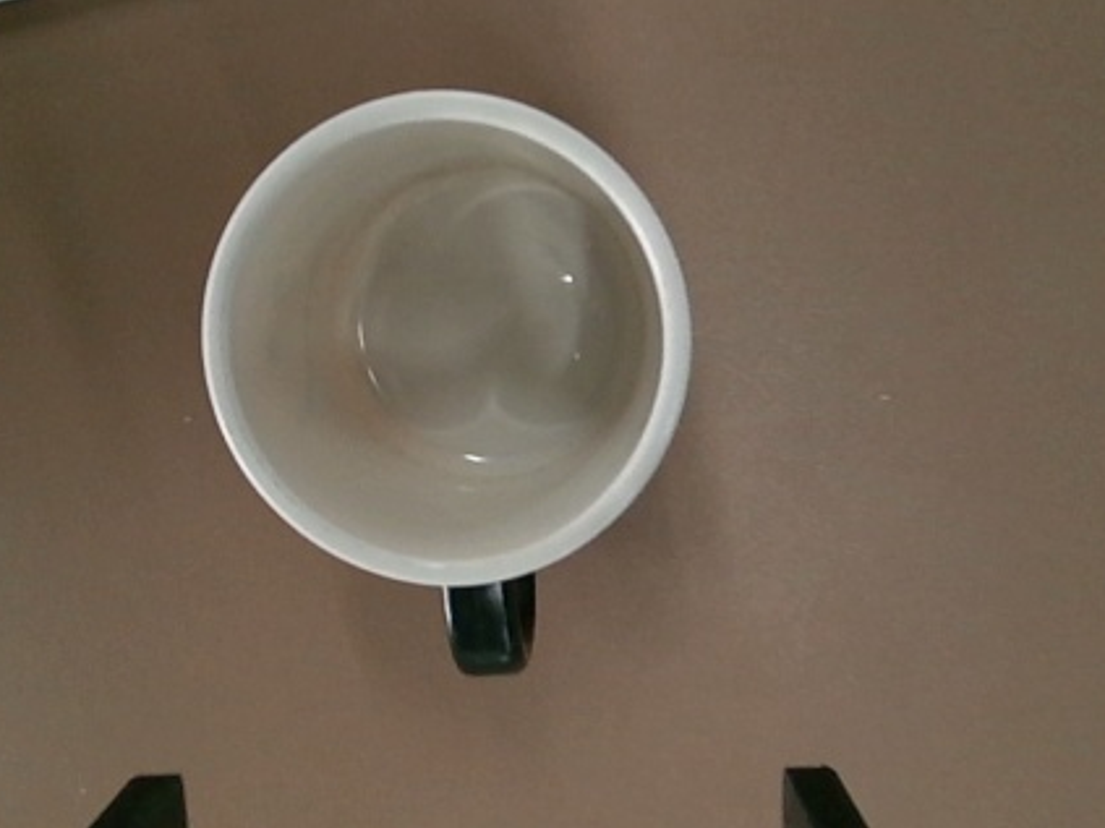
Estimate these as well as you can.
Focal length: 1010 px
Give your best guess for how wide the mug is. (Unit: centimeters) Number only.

9.9

